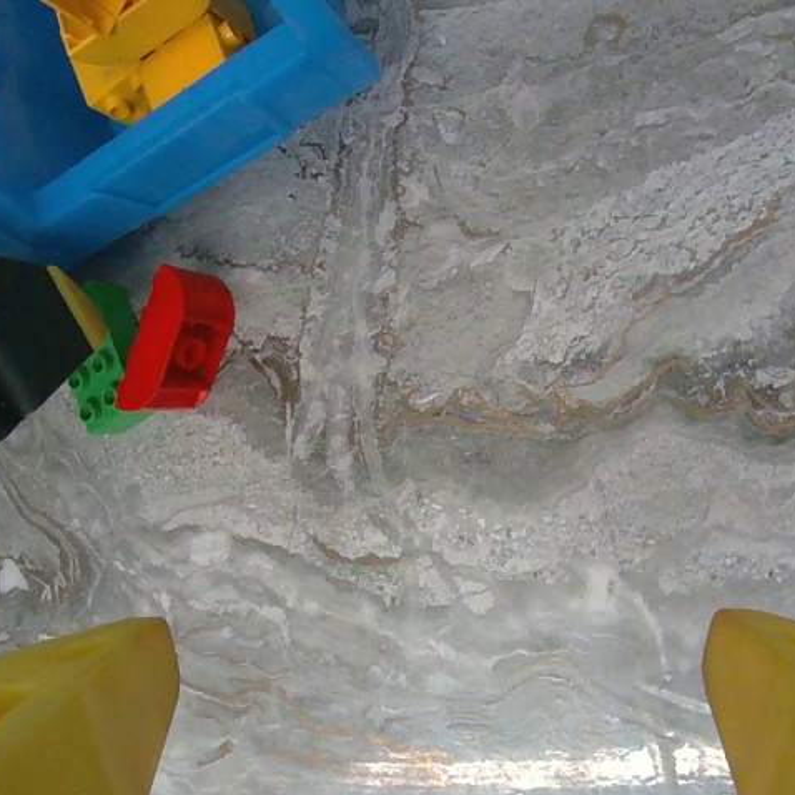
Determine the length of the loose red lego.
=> 0.059 m or so.
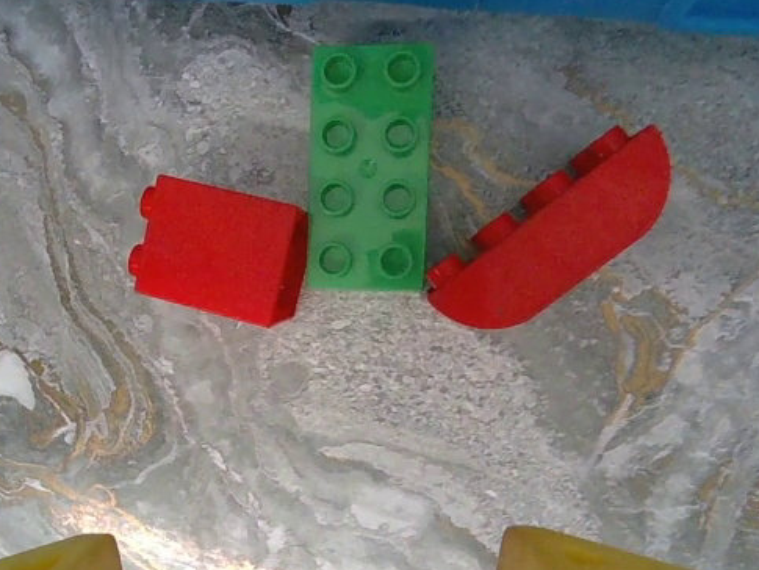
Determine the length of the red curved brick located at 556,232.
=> 0.061 m or so.
